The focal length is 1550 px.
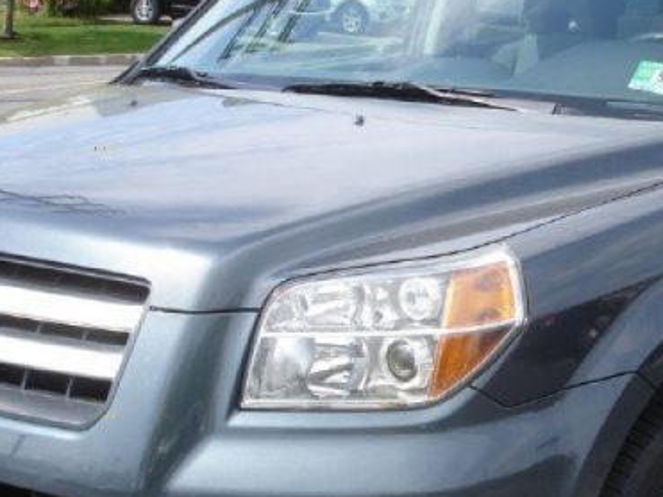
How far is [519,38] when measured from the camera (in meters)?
3.83

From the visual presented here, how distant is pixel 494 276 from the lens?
2721mm

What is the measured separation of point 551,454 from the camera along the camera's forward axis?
266 cm

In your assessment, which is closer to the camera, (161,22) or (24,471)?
(24,471)

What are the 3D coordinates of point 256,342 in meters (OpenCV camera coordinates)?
(-0.13, 0.16, 2.66)

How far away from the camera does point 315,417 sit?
2.61 m

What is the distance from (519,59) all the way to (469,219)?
993mm

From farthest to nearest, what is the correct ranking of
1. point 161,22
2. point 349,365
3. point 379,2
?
1. point 161,22
2. point 379,2
3. point 349,365

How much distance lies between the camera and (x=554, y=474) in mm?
2661

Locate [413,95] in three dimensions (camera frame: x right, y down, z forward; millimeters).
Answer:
(196, -362, 3706)

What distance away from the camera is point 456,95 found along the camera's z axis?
12.0ft

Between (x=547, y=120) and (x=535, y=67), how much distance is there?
0.33m

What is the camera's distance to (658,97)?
3533 millimetres

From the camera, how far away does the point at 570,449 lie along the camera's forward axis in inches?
106

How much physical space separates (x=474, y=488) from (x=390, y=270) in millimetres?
410

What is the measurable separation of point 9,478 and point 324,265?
67 cm

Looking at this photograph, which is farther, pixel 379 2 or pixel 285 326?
pixel 379 2

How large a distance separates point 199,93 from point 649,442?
1.56 metres

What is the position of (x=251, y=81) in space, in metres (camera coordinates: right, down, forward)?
(-0.20, -0.42, 4.00)

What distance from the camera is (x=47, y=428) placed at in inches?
108

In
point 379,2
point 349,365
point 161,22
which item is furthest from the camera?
point 161,22

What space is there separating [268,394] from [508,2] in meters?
1.62

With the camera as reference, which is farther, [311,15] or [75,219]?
[311,15]
